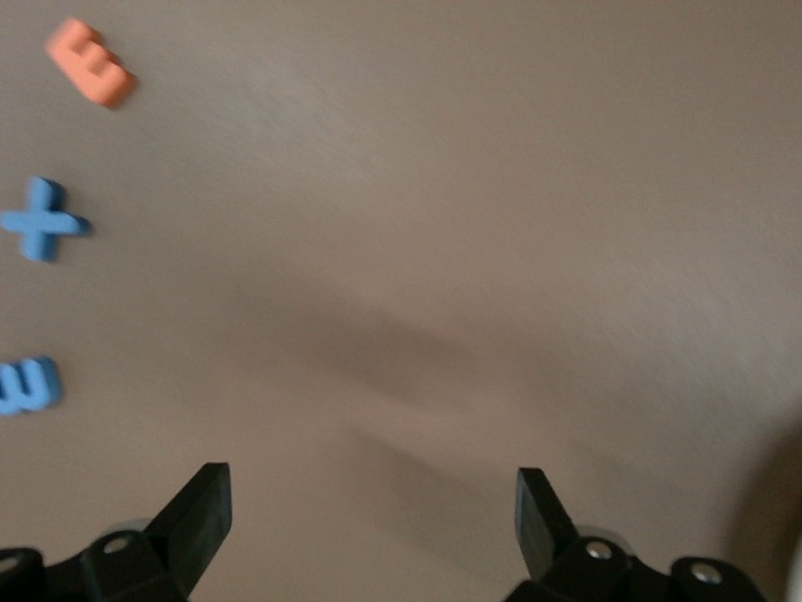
Q: Give the up/down error between the gripper's forward axis and the orange letter @ (93, 69), measured in the wrist camera view.
A) down: 16.1 cm
B) up: 16.1 cm
A: B) up: 16.1 cm
Q: how much left or right till im lined up with the orange letter @ (93, 69)
A) left: 12.6 cm
B) right: 12.6 cm
A: A) left: 12.6 cm
Q: From where this photo was taken, how far away is the orange letter @ (93, 69)?
A) 41.2 cm
B) 21.0 cm
A: B) 21.0 cm
